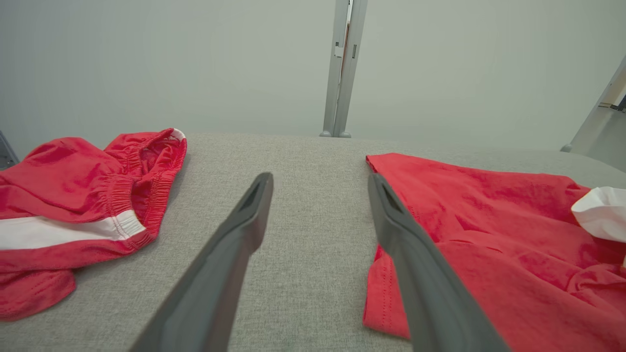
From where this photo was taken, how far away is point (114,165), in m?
About 0.252 m
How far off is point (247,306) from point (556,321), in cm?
About 22.5 cm
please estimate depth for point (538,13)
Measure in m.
About 0.630 m
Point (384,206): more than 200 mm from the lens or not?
No
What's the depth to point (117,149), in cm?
About 28.0 cm
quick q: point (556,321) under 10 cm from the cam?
No
